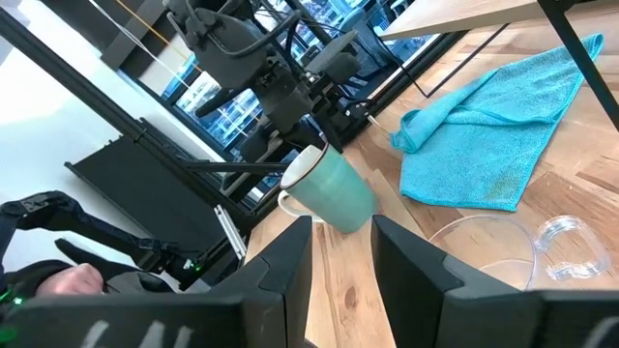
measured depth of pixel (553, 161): 29.4 cm.
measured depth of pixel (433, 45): 73.9 cm.
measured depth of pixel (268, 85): 37.8 cm.
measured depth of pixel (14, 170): 212.4 cm.
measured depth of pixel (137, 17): 264.0 cm.
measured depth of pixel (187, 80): 299.4 cm.
